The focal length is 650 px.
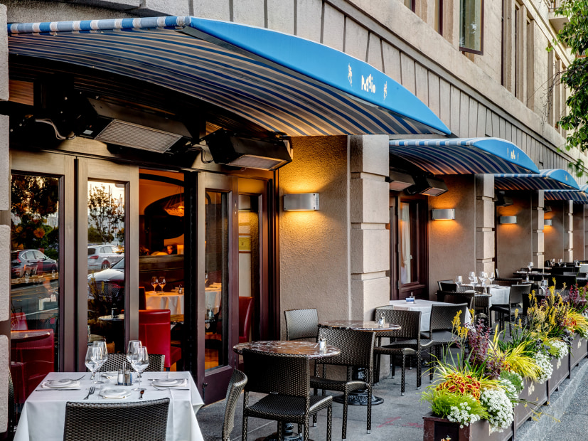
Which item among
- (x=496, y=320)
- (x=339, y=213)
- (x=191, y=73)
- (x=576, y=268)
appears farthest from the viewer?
(x=576, y=268)

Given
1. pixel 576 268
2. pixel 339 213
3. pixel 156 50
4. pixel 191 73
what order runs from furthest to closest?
pixel 576 268 → pixel 339 213 → pixel 191 73 → pixel 156 50

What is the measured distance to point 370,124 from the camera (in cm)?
676

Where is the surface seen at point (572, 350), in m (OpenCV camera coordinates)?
(3.67, 1.71, 8.58)

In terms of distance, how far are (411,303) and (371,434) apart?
373cm

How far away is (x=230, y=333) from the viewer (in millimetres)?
7251

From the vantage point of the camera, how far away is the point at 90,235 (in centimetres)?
558

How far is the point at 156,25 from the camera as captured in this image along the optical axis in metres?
3.36

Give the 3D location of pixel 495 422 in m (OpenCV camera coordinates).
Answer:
(1.52, 1.53, 4.91)

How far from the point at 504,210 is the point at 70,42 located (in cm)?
1505

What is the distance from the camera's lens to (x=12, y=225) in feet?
16.0

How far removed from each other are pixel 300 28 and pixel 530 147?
12130mm

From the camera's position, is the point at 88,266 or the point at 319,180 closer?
the point at 88,266

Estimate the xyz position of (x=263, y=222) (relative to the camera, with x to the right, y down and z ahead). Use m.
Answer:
(-0.38, 0.03, 7.99)

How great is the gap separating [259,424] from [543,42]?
16354 millimetres

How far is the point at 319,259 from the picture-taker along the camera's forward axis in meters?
8.00

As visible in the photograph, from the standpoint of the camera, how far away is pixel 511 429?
557cm

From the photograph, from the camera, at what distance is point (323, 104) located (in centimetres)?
602

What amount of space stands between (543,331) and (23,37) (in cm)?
622

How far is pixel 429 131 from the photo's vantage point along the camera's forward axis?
6.77 m

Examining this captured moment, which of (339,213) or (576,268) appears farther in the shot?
(576,268)

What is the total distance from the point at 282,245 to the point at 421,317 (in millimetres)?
2071

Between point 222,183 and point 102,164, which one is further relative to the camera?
point 222,183
